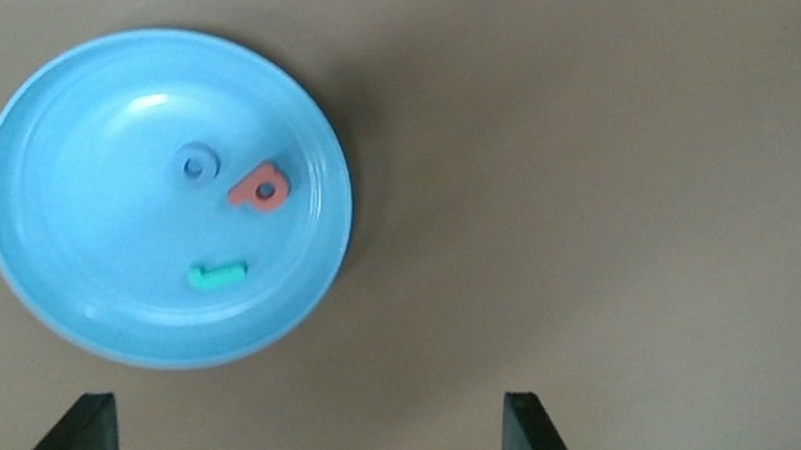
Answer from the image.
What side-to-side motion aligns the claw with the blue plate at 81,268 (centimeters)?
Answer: I'd say 14.9 centimeters to the left.
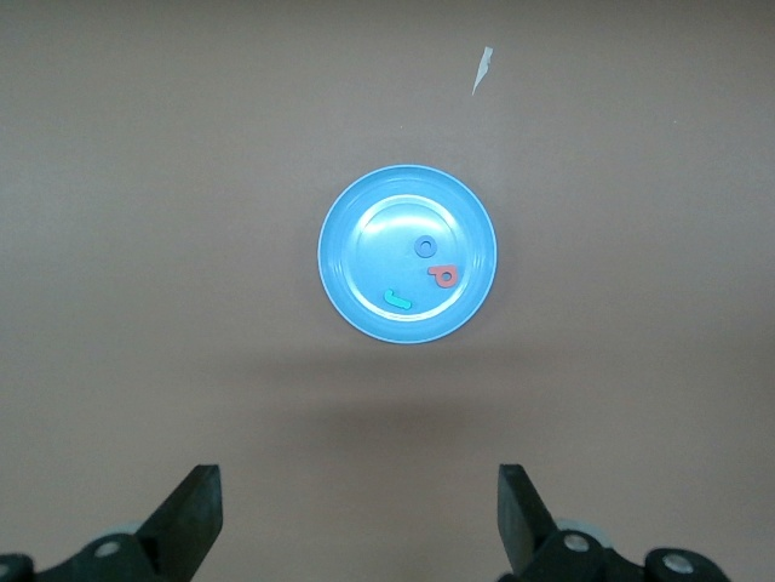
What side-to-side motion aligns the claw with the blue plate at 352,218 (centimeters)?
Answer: I'd say 3.4 centimeters to the left.
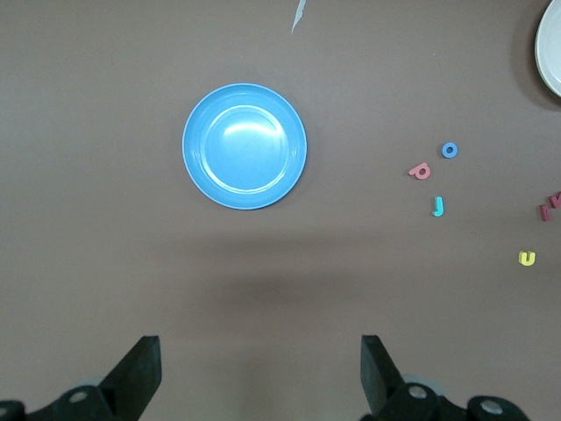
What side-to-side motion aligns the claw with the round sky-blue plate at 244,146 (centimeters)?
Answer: I'd say 5.3 centimeters to the left.
